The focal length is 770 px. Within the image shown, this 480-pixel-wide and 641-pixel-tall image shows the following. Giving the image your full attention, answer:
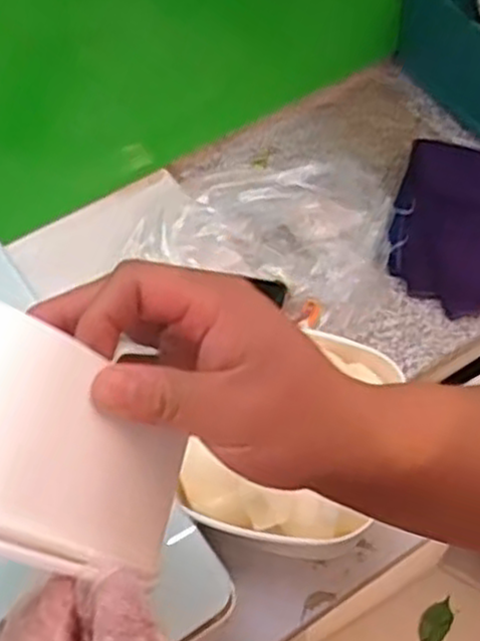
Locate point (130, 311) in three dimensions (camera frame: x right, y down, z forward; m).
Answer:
(-0.038, -0.002, 0.276)

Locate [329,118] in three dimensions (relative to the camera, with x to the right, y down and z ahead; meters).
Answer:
(0.102, -0.222, 0.893)

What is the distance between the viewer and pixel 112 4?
1.144 metres

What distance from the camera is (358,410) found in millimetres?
297

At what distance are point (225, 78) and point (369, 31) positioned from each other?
239mm

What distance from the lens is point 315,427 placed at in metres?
0.284

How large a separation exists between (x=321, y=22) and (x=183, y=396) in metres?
0.998

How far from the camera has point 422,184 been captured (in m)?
0.747

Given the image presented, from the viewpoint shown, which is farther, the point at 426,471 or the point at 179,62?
the point at 179,62

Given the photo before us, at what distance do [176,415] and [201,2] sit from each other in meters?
0.956

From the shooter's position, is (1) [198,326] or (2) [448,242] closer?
(1) [198,326]

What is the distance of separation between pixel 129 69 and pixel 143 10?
130mm

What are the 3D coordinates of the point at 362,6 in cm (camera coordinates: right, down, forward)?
(16.8, -42.1, 110.7)

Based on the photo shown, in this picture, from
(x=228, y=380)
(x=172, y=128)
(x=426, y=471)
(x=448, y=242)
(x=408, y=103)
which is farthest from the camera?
(x=172, y=128)

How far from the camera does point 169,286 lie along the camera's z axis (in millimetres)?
276

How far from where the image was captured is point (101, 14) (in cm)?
116.4

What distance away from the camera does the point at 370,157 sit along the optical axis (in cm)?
83.6

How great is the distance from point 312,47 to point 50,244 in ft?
2.046

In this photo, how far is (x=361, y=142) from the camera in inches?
33.28

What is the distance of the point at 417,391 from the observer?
0.325 meters

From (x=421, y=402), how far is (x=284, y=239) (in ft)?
1.534

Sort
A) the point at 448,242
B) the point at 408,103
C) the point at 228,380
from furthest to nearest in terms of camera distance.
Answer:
the point at 408,103, the point at 448,242, the point at 228,380
